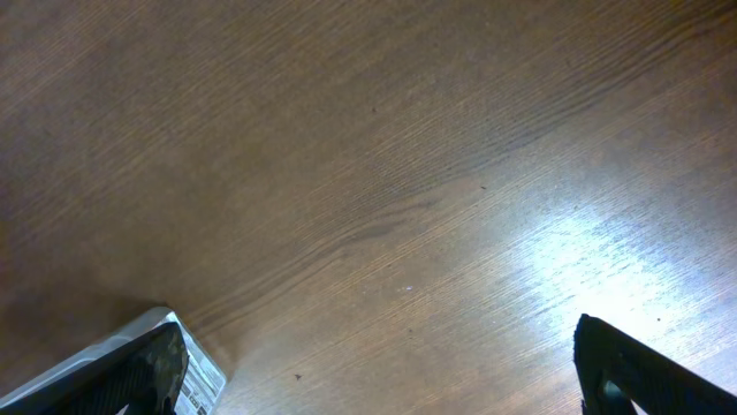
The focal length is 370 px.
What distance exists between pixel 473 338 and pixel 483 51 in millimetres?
269

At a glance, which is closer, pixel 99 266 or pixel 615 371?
pixel 615 371

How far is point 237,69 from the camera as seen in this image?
1.050 feet

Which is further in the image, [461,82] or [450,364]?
[450,364]

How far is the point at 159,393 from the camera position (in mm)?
82

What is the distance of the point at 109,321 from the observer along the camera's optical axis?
1.215 feet

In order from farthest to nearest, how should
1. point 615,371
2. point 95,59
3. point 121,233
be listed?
point 121,233
point 95,59
point 615,371

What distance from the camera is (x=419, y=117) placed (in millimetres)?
326

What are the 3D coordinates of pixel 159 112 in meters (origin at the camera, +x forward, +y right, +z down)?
(0.328, -0.182, -0.083)

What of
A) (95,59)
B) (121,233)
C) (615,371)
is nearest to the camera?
(615,371)

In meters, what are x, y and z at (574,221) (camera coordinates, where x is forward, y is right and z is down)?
(0.345, 0.194, 0.015)

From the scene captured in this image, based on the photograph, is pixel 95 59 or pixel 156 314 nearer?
pixel 95 59

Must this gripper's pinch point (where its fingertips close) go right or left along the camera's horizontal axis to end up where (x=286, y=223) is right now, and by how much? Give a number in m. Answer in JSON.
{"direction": "left", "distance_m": 0.073}

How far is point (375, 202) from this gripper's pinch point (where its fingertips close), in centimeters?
25.1

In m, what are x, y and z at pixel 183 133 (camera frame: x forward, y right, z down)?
(0.331, -0.162, -0.065)

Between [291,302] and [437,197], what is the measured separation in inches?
6.78

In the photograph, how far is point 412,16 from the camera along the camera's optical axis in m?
0.310

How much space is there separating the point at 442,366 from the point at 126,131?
374 mm

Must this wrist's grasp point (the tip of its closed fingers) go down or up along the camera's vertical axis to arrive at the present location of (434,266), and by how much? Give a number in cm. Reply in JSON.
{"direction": "down", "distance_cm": 2.3}

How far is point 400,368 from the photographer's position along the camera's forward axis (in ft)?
1.243

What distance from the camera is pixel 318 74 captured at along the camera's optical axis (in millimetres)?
320

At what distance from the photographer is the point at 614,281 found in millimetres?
357

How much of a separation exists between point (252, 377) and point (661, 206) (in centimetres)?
42.9

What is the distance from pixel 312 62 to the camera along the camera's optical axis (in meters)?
0.318

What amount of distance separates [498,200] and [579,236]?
8.7 cm

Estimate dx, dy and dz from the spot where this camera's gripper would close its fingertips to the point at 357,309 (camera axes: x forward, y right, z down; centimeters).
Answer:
(27.1, -0.7, 6.6)

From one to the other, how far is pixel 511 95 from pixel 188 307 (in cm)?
36.2
